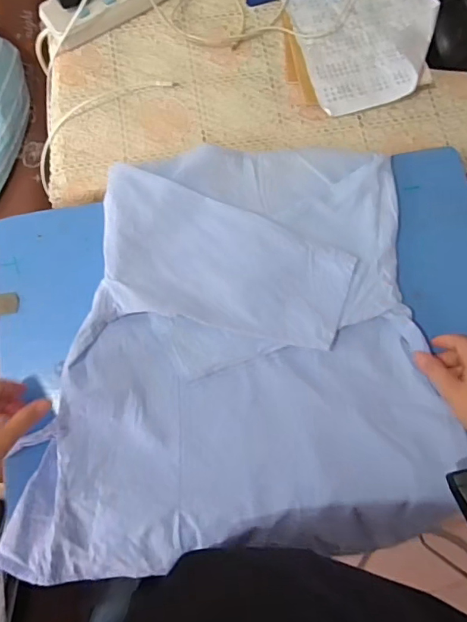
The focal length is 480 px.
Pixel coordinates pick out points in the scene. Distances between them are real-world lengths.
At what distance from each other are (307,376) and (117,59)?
50.1 cm

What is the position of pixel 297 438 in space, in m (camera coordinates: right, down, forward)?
(0.069, 0.136, 0.536)

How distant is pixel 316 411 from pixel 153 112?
43.9cm

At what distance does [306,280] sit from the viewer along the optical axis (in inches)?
22.07

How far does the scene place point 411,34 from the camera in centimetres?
63.4

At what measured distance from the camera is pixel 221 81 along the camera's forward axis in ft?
2.089

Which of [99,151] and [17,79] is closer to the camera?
[99,151]

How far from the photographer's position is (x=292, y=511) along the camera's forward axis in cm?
52.1

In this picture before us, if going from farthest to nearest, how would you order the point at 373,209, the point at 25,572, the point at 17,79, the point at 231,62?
the point at 17,79 → the point at 231,62 → the point at 373,209 → the point at 25,572

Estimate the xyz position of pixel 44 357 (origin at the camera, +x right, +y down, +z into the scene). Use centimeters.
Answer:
(-21.8, 5.2, 55.3)

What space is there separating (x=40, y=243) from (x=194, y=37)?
365 mm

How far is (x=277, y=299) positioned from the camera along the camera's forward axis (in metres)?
0.556

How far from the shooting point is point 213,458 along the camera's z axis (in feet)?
1.753

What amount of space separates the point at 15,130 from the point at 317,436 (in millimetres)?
833

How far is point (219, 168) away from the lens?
58.4cm

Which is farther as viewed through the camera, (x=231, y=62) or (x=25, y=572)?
(x=231, y=62)

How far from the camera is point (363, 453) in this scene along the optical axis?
0.538 metres

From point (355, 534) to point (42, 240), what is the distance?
19.06 inches

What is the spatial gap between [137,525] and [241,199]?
1.238 ft

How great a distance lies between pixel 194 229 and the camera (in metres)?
0.569

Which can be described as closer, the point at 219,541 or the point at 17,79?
the point at 219,541

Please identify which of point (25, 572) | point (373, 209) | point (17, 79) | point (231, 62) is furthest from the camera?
point (17, 79)

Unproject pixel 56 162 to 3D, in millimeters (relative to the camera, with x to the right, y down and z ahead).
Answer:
(-237, -199, 615)
